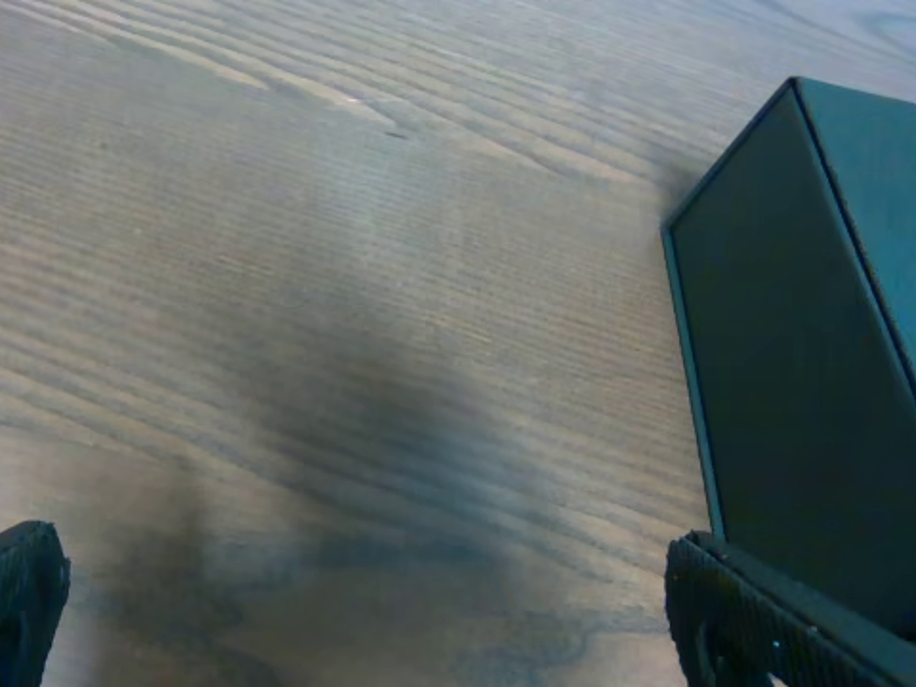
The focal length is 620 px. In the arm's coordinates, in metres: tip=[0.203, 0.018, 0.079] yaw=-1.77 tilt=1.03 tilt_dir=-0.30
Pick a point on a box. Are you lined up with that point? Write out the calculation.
Box: at (819, 237)
Going straight down, the gripper lands at: (310, 639)
Offset right in the image ≈ 0.141 m
Offset up in the image ≈ 0.106 m
Image right, in the arm's axes = (cos(yaw), sin(yaw)) = (cos(-1.77), sin(-1.77)) = (-0.198, -0.980)
Image up, in the arm's axes = (-sin(yaw), cos(yaw)) = (0.980, -0.198)
Move = offset right × image right + offset up × image up = 0.141 × (-0.198, -0.980) + 0.106 × (0.980, -0.198) = (0.076, -0.159) m
Target = tip + move = (0.203, 0.018) + (0.076, -0.159) = (0.279, -0.141) m
Length of the move = √(0.076² + (-0.159)²) = 0.176 m
Lined up (within 0.02 m)? 0.176 ≥ 0.02, so no
